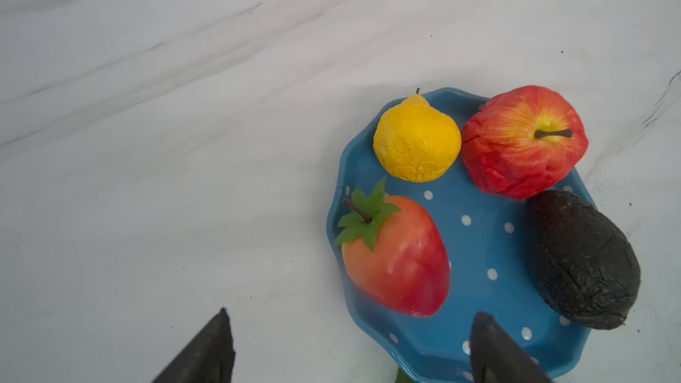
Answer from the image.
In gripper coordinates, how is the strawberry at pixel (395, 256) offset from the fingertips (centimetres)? 2 centimeters right / 4 centimeters down / 7 centimeters forward
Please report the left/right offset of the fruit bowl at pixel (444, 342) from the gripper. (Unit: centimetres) 6 centimeters right
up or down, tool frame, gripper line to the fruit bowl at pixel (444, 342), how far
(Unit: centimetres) 11 centimeters down
